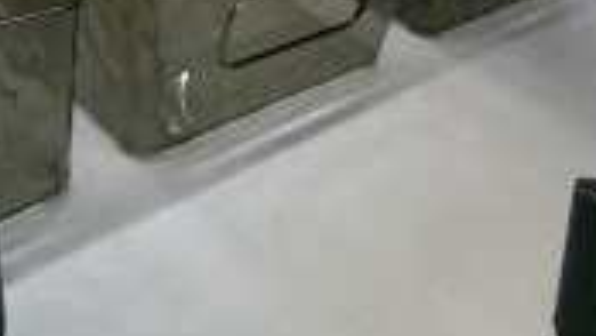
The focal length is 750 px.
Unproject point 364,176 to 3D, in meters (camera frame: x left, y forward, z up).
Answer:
(-0.026, 0.304, -0.003)

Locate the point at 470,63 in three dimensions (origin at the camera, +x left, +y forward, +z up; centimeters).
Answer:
(-8.8, 39.5, 5.4)

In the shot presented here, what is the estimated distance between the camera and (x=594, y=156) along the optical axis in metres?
0.353

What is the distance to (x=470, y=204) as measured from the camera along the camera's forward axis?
0.305 m

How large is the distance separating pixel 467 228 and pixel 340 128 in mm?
69

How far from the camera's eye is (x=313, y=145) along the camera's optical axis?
31.1cm

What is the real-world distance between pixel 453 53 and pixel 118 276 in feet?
0.769

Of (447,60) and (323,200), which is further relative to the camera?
(447,60)

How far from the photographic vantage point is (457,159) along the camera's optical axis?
1.072ft

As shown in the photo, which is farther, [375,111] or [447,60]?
[447,60]

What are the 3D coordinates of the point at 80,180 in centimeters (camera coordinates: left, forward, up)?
(8.0, 26.5, -0.4)

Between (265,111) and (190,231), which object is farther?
(265,111)

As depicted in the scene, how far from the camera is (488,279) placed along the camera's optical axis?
0.274 m

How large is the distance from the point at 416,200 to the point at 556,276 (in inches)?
2.26

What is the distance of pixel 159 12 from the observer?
0.238m

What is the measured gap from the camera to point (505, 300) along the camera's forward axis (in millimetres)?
268

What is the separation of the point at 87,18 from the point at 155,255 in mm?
90

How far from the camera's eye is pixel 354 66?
35.6 centimetres

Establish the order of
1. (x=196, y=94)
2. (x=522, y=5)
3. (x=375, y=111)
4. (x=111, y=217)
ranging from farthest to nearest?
1. (x=522, y=5)
2. (x=375, y=111)
3. (x=196, y=94)
4. (x=111, y=217)

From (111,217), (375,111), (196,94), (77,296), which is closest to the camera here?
(77,296)

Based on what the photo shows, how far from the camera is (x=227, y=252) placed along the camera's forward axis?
25.5 cm

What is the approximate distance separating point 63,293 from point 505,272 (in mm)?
157

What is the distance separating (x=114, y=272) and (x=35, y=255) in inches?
1.03
